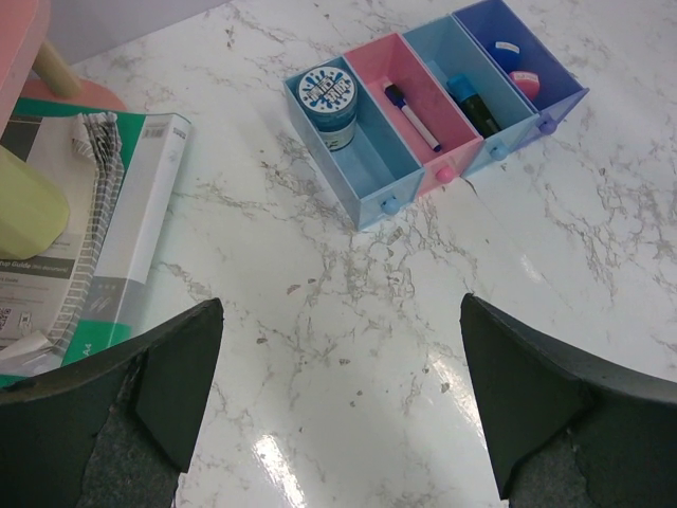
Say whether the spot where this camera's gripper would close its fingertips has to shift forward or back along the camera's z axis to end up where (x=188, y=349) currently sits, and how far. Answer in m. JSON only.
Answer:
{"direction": "back", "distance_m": 0.032}

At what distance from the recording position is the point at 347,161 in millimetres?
487

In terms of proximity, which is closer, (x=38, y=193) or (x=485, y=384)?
(x=485, y=384)

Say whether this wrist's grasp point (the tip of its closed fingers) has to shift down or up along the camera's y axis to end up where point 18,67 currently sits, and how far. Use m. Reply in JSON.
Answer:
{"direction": "up", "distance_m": 0.147}

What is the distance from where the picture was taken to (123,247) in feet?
1.30

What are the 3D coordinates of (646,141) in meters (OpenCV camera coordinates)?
(0.394, -0.148, 0.534)

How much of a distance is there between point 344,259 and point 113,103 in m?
0.31

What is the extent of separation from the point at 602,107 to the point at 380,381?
0.47 m

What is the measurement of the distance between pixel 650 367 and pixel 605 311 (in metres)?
0.07

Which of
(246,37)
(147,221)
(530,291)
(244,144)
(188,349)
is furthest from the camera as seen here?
(246,37)

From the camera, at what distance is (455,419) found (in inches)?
15.92

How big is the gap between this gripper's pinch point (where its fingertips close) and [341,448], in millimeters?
290

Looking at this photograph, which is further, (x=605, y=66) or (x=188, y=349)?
(x=605, y=66)

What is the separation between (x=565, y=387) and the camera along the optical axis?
0.259 feet

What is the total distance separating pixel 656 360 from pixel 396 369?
283 mm

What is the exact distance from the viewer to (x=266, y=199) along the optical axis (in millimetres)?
468

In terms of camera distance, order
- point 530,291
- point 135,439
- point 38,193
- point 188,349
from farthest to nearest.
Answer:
1. point 530,291
2. point 38,193
3. point 188,349
4. point 135,439

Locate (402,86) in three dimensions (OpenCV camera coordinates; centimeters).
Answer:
(7.2, -20.9, 51.2)

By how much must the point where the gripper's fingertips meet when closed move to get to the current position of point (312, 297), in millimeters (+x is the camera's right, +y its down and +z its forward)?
(-32, 26, 285)

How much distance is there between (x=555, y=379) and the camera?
8.2 cm

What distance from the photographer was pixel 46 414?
6.2 cm

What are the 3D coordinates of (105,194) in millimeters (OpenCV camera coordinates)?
(-230, -59, 395)

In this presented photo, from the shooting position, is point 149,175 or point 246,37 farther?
point 246,37

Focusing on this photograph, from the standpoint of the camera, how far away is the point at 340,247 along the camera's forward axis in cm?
45.5

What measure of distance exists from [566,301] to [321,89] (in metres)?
0.35

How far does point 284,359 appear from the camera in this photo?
0.41m

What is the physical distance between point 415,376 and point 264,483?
0.17 meters
